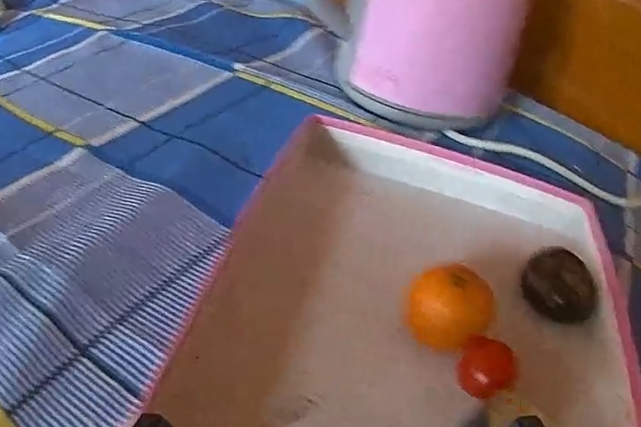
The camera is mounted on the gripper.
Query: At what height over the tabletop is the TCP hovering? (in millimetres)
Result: 62 mm
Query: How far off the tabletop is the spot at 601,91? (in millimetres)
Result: 41 mm
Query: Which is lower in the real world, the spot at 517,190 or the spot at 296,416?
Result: The spot at 296,416
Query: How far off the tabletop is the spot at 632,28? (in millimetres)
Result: 121 mm
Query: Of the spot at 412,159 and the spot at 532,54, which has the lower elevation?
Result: The spot at 412,159
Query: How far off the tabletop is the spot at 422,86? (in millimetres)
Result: 37 mm
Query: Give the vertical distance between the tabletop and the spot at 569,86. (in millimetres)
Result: 30 mm
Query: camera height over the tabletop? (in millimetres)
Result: 177 mm
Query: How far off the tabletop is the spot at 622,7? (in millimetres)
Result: 137 mm
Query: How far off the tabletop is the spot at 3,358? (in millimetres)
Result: 0 mm
